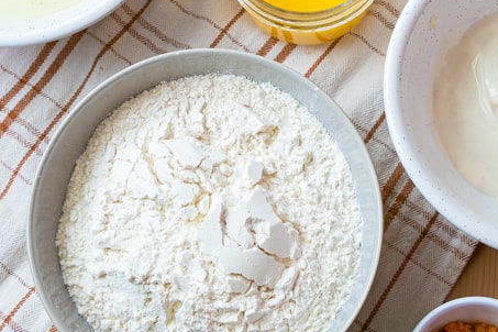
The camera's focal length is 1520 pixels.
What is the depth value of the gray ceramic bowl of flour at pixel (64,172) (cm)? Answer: 76.1 cm
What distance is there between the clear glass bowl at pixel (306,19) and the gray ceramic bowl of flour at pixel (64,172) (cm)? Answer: 14.3 cm
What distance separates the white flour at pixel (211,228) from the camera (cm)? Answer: 72.5 cm
